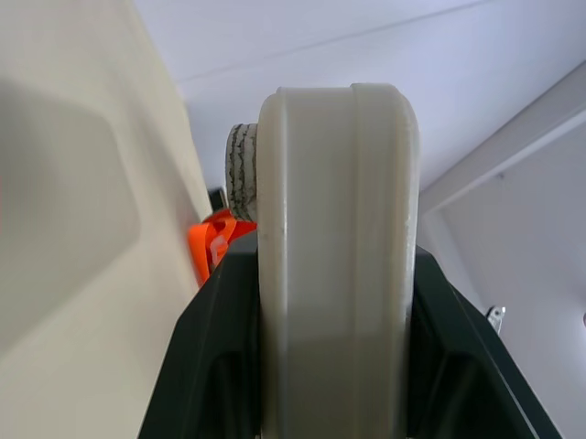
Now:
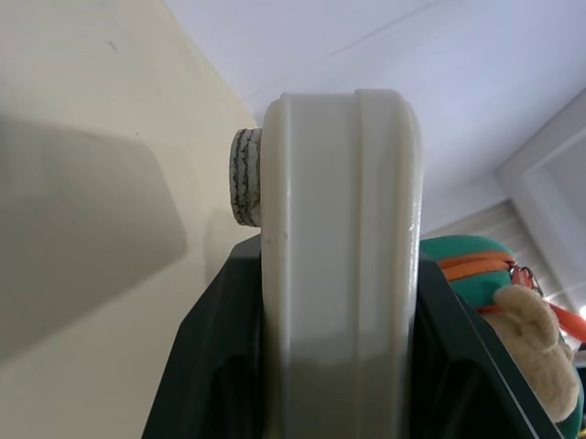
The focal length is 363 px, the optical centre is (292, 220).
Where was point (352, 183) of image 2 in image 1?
moved
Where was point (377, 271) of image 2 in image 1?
moved
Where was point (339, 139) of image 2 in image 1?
moved
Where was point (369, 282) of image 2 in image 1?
moved
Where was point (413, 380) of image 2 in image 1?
on the gripper
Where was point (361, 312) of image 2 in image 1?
moved
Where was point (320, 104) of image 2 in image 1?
moved
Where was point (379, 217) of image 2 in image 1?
moved
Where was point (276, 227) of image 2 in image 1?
moved
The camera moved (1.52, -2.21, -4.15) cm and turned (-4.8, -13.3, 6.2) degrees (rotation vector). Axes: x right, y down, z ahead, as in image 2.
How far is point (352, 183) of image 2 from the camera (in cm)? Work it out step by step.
Same point in image 1: it moved, so can't triangulate
Depth: about 6.2 cm
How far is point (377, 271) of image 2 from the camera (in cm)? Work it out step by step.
Same point in image 1: it moved, so can't triangulate
Depth: about 6.1 cm
